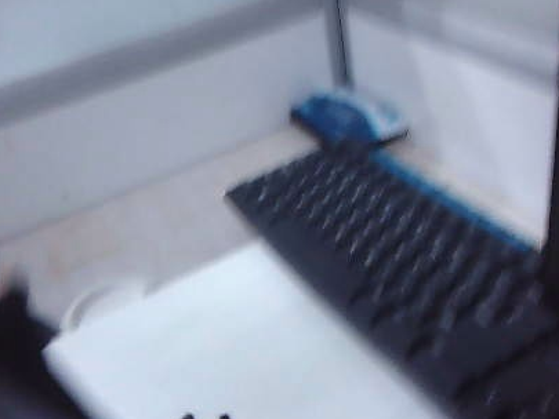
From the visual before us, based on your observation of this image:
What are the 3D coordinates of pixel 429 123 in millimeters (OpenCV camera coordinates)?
(161, -93, 674)

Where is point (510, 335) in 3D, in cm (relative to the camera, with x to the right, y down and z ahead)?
(13.7, 7.5, 38.1)

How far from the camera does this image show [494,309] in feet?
1.310

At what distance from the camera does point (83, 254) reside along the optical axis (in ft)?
2.124

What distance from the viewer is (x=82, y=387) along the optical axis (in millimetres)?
439

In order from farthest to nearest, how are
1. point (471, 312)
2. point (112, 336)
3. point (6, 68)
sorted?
point (6, 68) > point (112, 336) > point (471, 312)

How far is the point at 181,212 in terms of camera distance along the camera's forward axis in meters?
0.680

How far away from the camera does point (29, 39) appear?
2.071ft

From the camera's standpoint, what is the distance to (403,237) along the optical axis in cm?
47.1

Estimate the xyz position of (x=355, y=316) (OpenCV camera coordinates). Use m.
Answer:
(0.050, 0.070, 0.419)

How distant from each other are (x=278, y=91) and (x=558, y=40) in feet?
1.156

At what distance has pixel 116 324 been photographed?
0.484 m

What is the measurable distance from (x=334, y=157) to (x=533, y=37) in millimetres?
193

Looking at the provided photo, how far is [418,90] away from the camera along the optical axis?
26.33 inches

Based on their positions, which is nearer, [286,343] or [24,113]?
[286,343]

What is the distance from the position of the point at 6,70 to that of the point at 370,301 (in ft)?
1.476

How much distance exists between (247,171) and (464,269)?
345 mm

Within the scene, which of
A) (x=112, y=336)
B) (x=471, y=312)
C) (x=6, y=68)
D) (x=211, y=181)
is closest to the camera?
(x=471, y=312)

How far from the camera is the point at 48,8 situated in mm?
627

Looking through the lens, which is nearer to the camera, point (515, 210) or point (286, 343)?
point (286, 343)

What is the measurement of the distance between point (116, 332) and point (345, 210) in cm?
20.3

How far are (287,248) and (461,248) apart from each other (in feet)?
0.421

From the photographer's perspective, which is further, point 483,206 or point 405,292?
point 483,206
